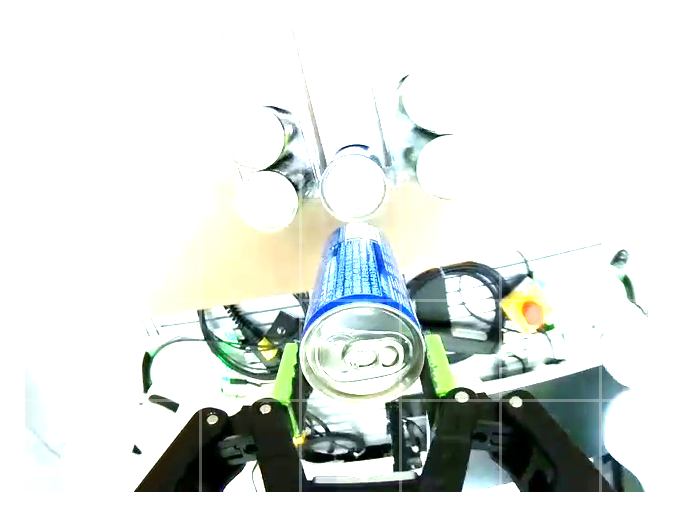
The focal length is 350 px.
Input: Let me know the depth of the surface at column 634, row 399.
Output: Roughly 31.2 cm.
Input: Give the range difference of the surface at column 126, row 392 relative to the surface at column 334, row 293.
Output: It's 147.0 cm farther away.
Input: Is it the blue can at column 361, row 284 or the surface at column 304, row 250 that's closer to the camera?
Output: The blue can at column 361, row 284, it seems.
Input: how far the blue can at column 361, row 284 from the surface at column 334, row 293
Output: Straight line: 1.3 cm.
